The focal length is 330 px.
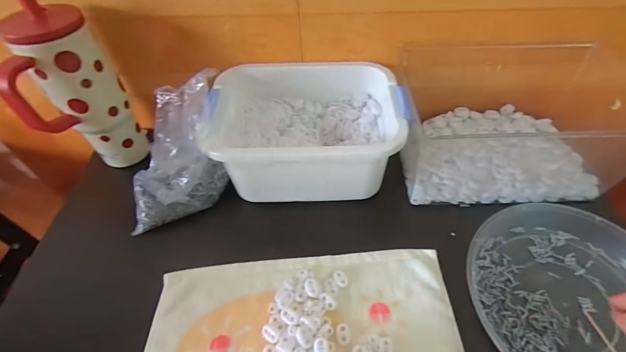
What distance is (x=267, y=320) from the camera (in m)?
0.36

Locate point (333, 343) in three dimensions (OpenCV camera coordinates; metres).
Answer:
(0.022, 0.177, 0.341)

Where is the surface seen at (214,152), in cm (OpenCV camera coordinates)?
(-11.4, -2.7, 39.3)

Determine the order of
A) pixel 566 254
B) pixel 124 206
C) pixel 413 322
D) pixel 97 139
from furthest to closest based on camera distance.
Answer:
pixel 124 206, pixel 97 139, pixel 566 254, pixel 413 322

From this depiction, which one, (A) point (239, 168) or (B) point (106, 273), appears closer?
(A) point (239, 168)

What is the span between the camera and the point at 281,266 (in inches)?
16.05

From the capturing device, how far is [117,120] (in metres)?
0.50

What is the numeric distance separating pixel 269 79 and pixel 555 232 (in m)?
0.46

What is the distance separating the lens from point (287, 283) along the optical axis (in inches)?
15.29

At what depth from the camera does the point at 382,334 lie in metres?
0.35

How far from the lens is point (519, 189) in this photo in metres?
0.44

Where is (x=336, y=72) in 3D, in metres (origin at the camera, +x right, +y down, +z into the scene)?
(0.038, -0.159, 0.510)

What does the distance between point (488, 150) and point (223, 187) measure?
0.41 meters

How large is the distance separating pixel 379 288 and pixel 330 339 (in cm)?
8.2

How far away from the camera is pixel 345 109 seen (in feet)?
1.69

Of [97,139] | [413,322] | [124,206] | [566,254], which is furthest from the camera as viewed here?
[124,206]

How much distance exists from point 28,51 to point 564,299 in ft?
2.24

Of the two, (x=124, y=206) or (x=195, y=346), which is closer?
(x=195, y=346)

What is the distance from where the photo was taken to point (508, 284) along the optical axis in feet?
1.23

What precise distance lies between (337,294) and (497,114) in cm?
40.3

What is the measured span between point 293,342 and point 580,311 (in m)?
0.33

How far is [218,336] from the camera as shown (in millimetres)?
358

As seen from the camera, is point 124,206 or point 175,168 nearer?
point 175,168
